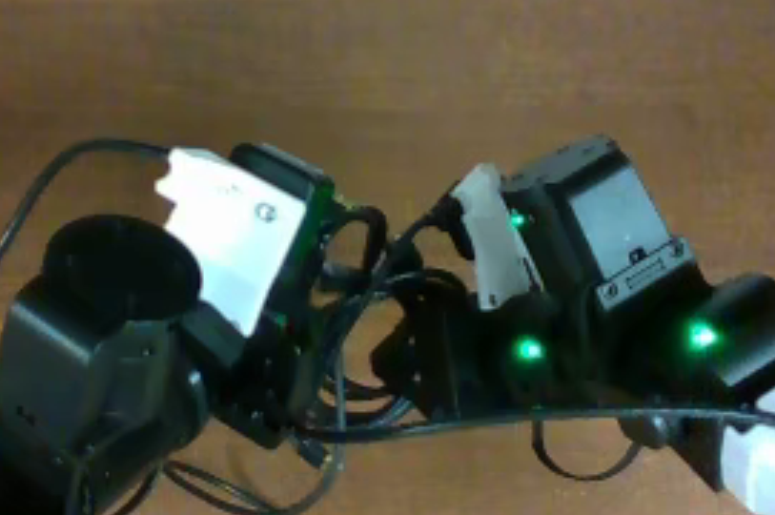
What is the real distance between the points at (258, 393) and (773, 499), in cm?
21.8
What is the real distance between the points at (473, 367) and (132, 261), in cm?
26.8
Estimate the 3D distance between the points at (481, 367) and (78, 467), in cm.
28.1
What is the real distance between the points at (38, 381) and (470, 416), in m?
0.290
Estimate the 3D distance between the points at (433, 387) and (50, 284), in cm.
30.3
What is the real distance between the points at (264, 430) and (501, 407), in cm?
16.2
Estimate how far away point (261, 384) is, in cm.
56.9
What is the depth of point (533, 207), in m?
0.603
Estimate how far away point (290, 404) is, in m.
0.565
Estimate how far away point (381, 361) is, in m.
0.761
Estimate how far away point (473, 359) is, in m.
0.681
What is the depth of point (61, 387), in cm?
44.0
